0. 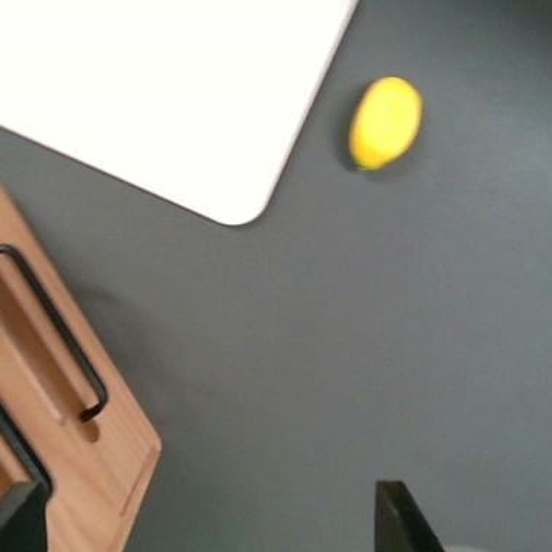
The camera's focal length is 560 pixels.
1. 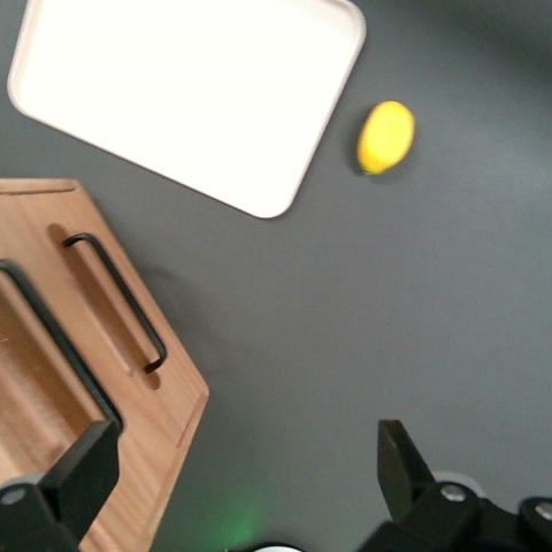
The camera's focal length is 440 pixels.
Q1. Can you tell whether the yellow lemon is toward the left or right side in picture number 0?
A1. right

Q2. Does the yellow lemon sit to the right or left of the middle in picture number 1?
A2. right

